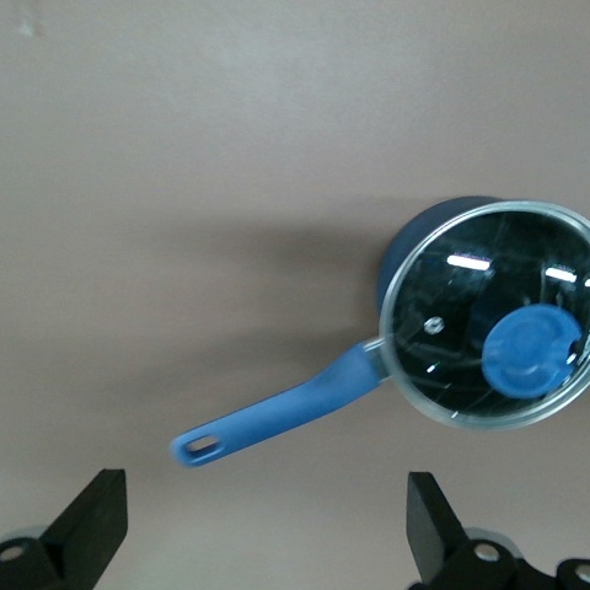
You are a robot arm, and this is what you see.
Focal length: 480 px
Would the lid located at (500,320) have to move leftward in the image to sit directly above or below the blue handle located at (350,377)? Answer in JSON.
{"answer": "yes"}
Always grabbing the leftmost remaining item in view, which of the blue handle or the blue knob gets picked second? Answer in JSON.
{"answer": "the blue knob"}
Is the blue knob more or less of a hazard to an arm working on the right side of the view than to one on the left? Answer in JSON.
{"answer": "more"}
